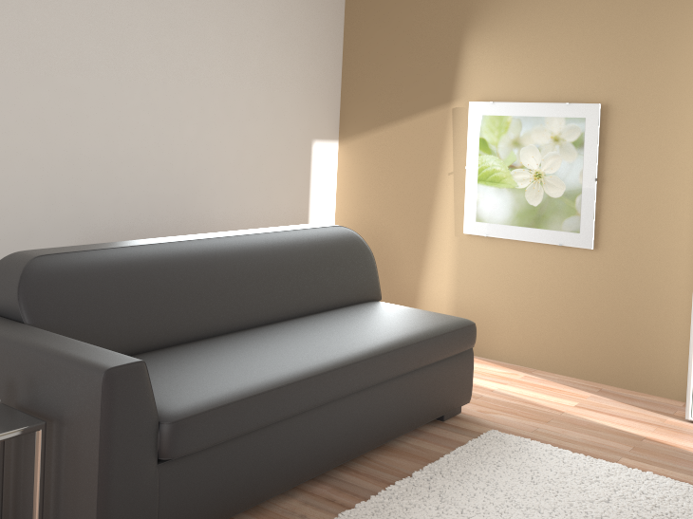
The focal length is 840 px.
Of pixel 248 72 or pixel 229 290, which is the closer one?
pixel 229 290

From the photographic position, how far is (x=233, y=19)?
475cm

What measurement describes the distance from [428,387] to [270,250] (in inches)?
36.9

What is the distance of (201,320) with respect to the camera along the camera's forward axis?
3397mm

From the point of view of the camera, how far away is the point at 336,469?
343 cm

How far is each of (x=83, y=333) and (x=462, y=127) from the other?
2.95m

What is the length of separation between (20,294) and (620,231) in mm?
3192

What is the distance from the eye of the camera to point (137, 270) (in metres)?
3.24

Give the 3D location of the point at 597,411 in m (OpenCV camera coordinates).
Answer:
(1.25, 0.75, 4.33)

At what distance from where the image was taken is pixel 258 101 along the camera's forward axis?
16.5 ft

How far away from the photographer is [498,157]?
16.4ft

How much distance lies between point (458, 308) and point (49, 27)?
292 cm

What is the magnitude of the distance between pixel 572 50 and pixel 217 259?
2454 mm

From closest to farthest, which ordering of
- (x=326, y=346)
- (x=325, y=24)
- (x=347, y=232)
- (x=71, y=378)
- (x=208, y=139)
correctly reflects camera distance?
(x=71, y=378)
(x=326, y=346)
(x=347, y=232)
(x=208, y=139)
(x=325, y=24)

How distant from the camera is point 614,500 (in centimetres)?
321

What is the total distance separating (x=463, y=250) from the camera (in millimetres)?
5238

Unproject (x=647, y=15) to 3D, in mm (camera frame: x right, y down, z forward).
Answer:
(1629, -1314, 4428)

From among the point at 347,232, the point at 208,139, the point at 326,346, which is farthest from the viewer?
the point at 208,139

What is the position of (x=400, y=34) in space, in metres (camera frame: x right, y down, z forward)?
(0.35, -1.47, 5.35)

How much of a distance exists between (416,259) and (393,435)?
199cm

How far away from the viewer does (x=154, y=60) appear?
4.33 meters

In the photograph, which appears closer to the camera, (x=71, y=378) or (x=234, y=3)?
(x=71, y=378)

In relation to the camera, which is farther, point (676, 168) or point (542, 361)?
point (542, 361)
